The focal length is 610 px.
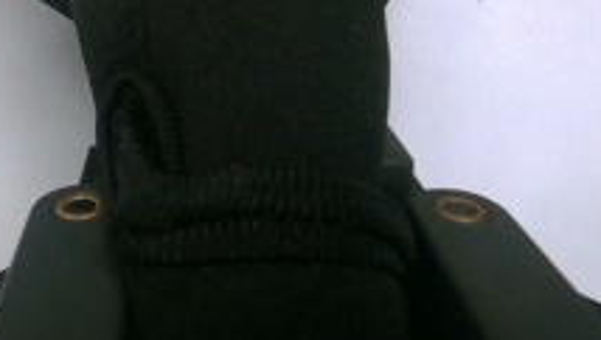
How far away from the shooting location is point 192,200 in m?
0.066

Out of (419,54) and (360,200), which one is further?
(419,54)

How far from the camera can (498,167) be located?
15.8 centimetres

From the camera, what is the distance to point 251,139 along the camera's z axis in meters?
0.069

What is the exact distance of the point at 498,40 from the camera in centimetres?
16.6

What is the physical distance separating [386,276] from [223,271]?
19 mm

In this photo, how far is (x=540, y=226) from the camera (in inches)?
6.14

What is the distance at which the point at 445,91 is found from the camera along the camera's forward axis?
161 mm

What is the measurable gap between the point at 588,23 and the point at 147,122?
0.460 ft

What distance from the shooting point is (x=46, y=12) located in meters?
0.150

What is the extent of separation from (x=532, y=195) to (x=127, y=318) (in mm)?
120

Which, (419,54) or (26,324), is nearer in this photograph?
(26,324)

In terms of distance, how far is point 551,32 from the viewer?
16.9 centimetres

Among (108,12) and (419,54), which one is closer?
(108,12)

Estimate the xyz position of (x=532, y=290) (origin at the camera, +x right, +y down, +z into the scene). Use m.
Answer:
(0.024, 0.013, 0.071)

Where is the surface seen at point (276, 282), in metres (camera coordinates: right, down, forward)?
(-0.003, 0.012, 0.065)

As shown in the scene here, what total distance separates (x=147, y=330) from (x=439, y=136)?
0.110 metres

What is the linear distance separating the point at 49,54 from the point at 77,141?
0.083 feet

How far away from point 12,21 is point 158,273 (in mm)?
114

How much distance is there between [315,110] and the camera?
0.234 ft

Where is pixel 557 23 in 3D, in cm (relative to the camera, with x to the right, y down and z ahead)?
(6.6, -3.8, 17.0)
